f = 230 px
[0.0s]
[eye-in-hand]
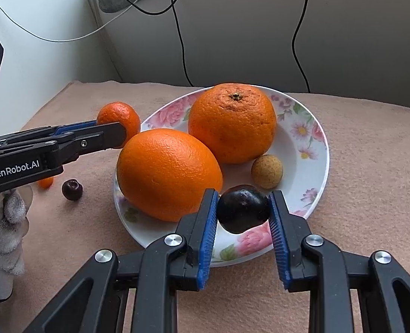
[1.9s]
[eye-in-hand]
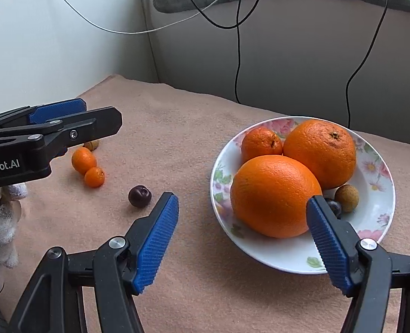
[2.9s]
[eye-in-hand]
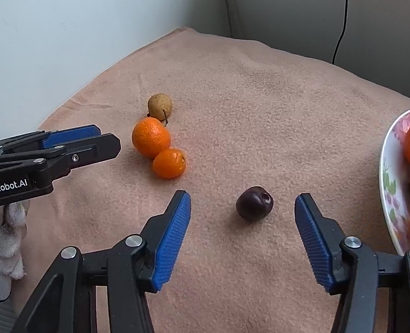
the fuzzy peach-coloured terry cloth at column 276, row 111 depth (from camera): 20.4 cm
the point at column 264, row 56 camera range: 26.4 cm
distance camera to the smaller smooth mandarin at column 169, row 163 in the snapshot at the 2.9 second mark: 18.5 cm
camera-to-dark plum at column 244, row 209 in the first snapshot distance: 10.7 cm
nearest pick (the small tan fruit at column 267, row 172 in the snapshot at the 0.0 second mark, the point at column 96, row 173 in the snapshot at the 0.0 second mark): the small tan fruit at column 267, row 172 in the snapshot at the 0.0 second mark
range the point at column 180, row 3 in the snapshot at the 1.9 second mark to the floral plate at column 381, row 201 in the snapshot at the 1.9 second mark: 50.4 cm
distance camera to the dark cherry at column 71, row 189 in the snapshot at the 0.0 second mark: 22.3 cm
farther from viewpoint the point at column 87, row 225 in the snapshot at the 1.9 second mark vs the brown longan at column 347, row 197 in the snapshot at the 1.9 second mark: the point at column 87, row 225 in the snapshot at the 1.9 second mark
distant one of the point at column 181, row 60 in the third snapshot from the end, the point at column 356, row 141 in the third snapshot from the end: the point at column 181, row 60 in the third snapshot from the end
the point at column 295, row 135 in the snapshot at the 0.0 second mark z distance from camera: 18.1 cm
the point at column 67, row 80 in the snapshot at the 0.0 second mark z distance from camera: 46.2 cm
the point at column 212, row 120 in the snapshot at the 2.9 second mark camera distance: 22.1 cm
